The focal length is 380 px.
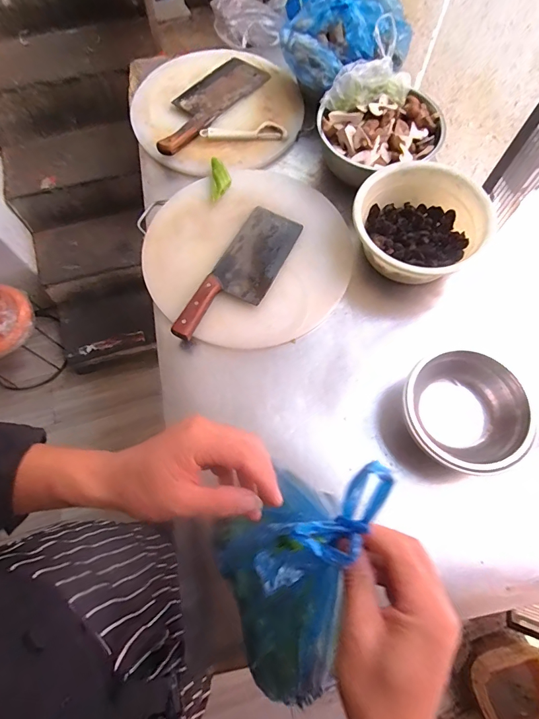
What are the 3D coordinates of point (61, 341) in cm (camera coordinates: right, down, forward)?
(-84.9, -7.2, 156.9)

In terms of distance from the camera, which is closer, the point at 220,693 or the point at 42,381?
the point at 220,693

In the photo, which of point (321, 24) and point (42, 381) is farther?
point (42, 381)

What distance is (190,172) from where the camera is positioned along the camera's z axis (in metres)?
0.762

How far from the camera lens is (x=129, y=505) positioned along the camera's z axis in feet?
0.994

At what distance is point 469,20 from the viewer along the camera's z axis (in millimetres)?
854

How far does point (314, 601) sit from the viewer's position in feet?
1.120

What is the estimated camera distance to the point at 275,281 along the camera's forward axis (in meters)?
0.656

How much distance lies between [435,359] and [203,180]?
0.538 m

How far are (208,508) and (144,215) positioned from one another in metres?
0.608

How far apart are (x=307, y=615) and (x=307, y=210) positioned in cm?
64.9

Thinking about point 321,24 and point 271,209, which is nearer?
point 271,209

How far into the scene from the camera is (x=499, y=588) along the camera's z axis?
513 mm

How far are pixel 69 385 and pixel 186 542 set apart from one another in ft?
4.239

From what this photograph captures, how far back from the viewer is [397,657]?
241 millimetres

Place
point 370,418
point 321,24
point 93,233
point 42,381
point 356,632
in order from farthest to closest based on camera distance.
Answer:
1. point 42,381
2. point 93,233
3. point 321,24
4. point 370,418
5. point 356,632

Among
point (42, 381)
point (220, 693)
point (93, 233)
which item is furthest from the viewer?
point (42, 381)

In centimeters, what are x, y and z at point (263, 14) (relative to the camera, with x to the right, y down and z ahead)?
(-1.7, -102.5, 114.0)

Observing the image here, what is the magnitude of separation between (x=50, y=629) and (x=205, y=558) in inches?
8.13

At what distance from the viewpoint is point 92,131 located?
1417mm

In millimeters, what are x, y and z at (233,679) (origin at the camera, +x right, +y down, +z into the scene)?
(-112, 990, 1191)

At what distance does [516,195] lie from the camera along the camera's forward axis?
0.792 metres

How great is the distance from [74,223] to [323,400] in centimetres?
136.5
